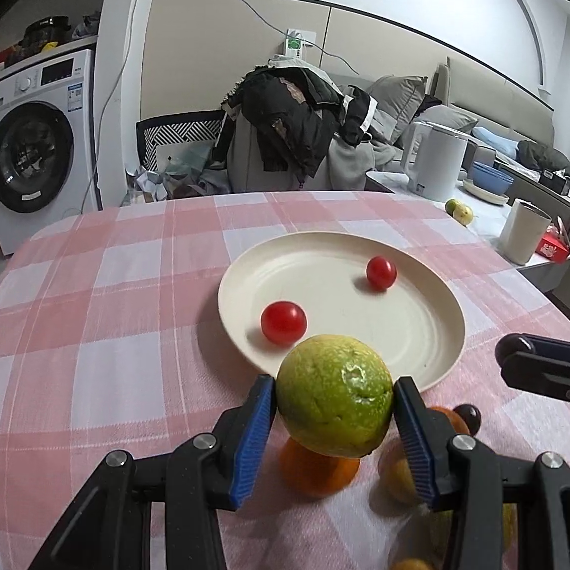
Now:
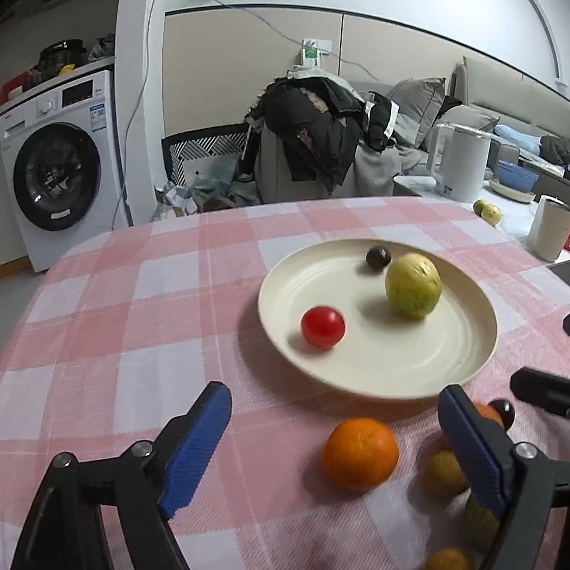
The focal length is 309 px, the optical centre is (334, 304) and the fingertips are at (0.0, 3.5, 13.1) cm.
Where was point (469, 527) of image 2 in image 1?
[432, 537]
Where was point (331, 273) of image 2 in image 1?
[295, 267]
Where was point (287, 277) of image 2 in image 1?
[250, 269]
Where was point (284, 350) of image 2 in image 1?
[241, 346]
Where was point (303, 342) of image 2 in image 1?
[262, 338]
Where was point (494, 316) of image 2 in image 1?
[462, 318]
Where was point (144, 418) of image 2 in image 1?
[101, 413]
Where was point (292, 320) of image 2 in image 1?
[252, 314]
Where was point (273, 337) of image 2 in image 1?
[231, 331]
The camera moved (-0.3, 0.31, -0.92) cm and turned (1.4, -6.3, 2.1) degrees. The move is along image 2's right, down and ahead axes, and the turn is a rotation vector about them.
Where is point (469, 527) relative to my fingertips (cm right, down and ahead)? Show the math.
Same point in image 1: (432, 537)
Lens distortion: too large to triangulate
Estimated depth ≈ 13.7 cm
Right of the camera ≈ 8.1 cm
Down from the camera ≈ 13.5 cm
From the fingertips = (right, down, depth) - fingertips = (8.1, 13.5, 13.7) - (0.0, 3.5, 13.1) = (8.1, 10.0, 0.6) cm
Is that point where the fingertips would close? no
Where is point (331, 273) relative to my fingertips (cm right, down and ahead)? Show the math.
Same point in image 1: (295, 267)
Lens distortion: small
Corrected for the turn = (295, 267) rotated by (-1.4, 6.3, -2.1) degrees = (328, 276)
Parallax in x = 328 - 331 = -3 px, too small to triangulate
Estimated depth ≈ 34.3 cm
Right of the camera = (x - centre x) × depth / focal length = (331 - 334) × 34.3 / 309 = -0.3 cm
Down from the camera = (y - centre y) × depth / focal length = (273 - 304) × 34.3 / 309 = -3.4 cm
From the fingertips = (right, down, depth) - fingertips = (-0.3, -3.4, 34.3) - (0.0, 3.5, 13.1) = (-0.3, -6.9, 21.2) cm
Is that point where the fingertips would close? no
